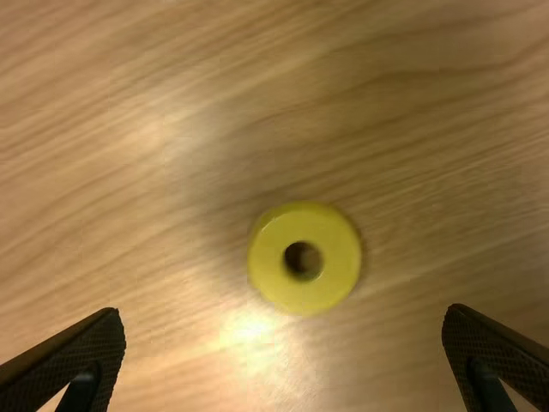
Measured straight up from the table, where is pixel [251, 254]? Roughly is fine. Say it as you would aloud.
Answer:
Two centimetres
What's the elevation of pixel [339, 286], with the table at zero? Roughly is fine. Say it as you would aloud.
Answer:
Two centimetres
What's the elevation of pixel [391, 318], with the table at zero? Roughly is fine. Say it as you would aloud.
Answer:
Zero centimetres
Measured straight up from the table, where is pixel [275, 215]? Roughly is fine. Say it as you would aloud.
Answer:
Two centimetres
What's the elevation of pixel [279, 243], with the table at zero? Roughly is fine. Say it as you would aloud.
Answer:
Two centimetres
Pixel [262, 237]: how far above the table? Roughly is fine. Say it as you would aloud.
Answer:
Two centimetres
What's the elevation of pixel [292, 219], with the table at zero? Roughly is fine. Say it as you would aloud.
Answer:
Two centimetres
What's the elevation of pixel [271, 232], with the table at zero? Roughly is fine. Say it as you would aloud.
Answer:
Two centimetres
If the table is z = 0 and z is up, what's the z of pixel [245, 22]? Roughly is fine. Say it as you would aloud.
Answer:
Zero centimetres
